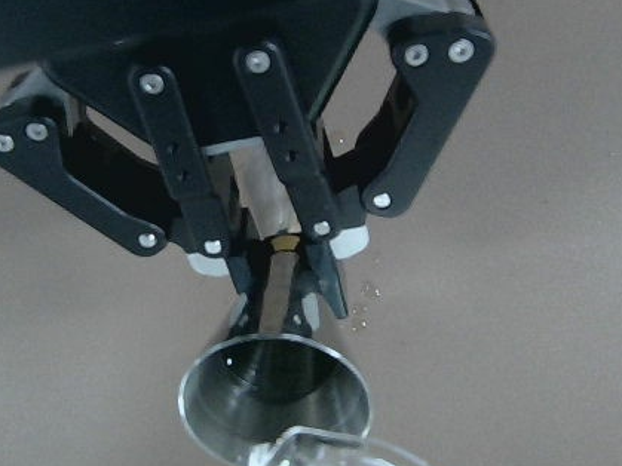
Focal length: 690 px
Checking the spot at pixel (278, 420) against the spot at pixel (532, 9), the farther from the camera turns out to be the spot at pixel (532, 9).
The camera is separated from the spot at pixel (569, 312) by 35.3 cm.
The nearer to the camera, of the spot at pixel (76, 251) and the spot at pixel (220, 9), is the spot at pixel (220, 9).
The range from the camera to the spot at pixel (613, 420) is 35.9 cm.
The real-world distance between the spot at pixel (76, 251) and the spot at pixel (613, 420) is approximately 28.7 cm.
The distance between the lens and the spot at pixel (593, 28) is 33.6 cm.
